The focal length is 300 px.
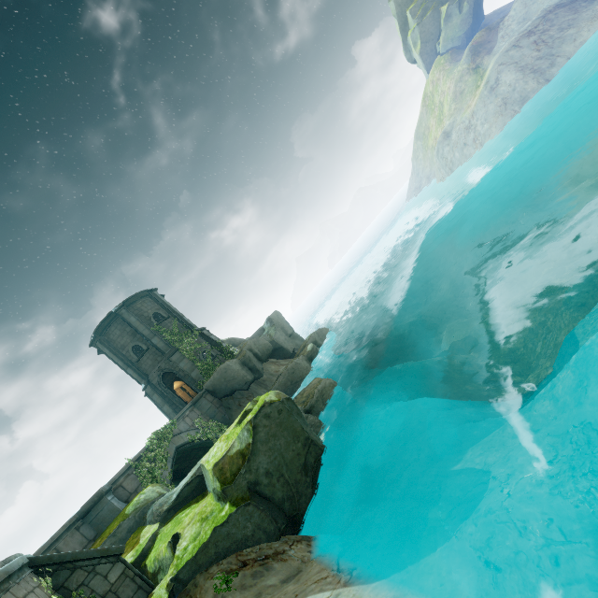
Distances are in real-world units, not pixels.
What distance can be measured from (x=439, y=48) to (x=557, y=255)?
4804 cm

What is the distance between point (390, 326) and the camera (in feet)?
113

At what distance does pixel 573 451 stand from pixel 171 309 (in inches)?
1050

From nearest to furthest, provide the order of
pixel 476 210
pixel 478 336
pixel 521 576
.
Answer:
pixel 521 576 → pixel 478 336 → pixel 476 210

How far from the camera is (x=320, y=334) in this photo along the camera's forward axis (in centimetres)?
2733

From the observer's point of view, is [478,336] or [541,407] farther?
[478,336]

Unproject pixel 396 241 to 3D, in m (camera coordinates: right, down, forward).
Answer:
(20.43, -12.02, 62.56)

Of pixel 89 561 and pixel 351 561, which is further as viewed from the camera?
pixel 89 561

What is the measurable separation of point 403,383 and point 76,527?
15012 mm

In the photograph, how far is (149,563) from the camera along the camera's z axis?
7.99 metres

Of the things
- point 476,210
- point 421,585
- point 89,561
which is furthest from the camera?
point 476,210

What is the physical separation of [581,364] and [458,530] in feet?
11.9

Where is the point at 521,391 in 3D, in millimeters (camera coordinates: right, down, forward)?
(9340, 3857, 12531)

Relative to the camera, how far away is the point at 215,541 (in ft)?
22.6

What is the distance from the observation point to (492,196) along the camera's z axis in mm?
25609

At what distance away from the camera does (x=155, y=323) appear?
24.5m

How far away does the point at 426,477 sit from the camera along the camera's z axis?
709 centimetres

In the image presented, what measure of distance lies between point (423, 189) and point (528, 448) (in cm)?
5618

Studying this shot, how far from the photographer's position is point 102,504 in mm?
10992

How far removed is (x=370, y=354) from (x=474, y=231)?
14248 mm

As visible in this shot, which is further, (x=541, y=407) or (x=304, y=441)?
(x=304, y=441)

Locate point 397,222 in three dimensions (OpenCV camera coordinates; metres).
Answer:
(21.57, -16.67, 65.44)

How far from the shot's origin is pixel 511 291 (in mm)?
22906
